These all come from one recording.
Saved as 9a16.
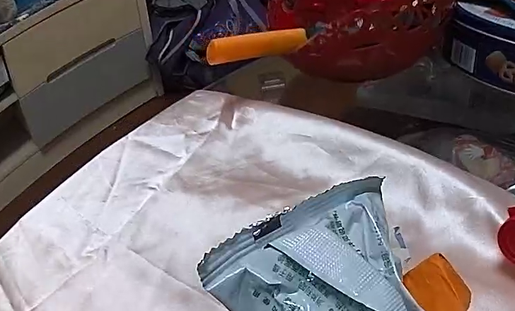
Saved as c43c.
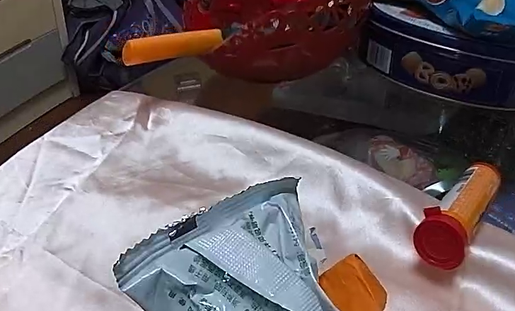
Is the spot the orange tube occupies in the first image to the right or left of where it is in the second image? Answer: Right
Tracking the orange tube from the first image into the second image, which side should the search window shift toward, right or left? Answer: Left
